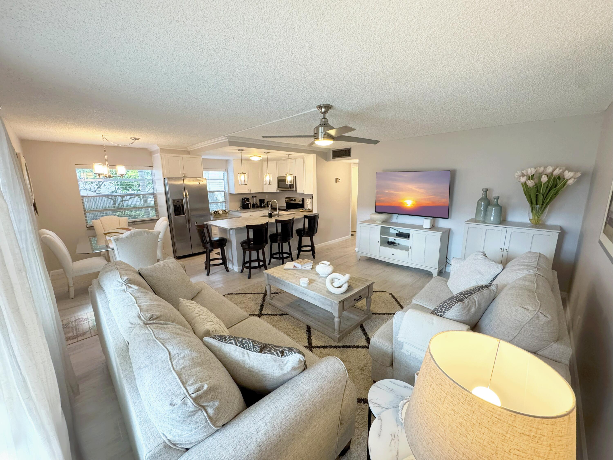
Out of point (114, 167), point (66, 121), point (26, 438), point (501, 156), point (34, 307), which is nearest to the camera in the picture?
point (26, 438)

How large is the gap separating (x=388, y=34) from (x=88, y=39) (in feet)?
5.46

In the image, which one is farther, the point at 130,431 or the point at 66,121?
the point at 66,121

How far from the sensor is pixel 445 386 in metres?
0.63

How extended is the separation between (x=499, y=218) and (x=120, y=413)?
15.5ft

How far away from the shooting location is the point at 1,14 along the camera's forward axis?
1.14m

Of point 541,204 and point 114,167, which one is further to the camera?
point 114,167

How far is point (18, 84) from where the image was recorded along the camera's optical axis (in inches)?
75.6

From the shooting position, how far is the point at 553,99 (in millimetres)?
2445

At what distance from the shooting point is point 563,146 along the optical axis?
10.5 feet

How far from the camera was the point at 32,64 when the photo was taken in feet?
5.35

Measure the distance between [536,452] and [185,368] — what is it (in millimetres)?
1059

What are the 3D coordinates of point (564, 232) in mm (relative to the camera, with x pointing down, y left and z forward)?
(31, -3454, 3301)

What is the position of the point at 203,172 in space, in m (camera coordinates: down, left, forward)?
(-1.39, 2.50, 5.95)

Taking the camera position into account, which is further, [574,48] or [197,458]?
[574,48]

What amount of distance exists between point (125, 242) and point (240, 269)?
1806 mm

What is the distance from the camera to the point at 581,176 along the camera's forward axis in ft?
10.3

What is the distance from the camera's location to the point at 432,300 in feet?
7.95

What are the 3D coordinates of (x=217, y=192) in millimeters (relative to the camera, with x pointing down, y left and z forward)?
(-1044, 2505, 6949)

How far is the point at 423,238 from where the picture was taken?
4188mm

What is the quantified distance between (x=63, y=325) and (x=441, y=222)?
5.60 metres

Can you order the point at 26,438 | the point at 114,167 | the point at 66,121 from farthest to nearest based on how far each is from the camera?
the point at 114,167 > the point at 66,121 > the point at 26,438

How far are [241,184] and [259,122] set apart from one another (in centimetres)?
252
